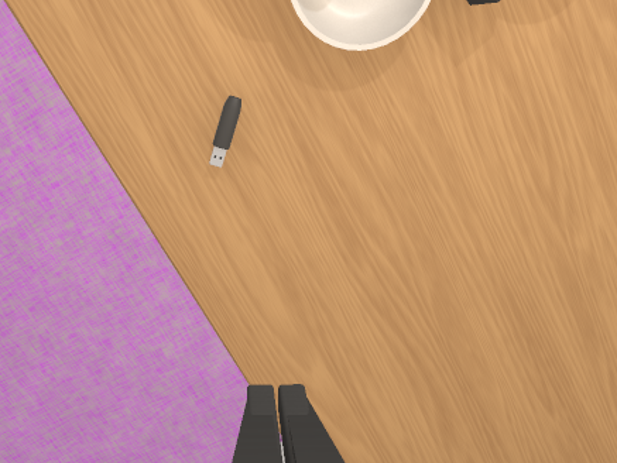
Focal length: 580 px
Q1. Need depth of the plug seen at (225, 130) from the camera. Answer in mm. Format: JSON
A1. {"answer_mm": 343}

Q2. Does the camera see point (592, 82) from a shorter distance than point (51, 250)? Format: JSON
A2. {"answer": true}

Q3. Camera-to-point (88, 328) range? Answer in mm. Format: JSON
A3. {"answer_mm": 1135}

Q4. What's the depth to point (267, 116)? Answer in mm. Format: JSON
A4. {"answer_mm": 357}

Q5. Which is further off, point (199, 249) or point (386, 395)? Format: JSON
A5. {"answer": "point (386, 395)"}

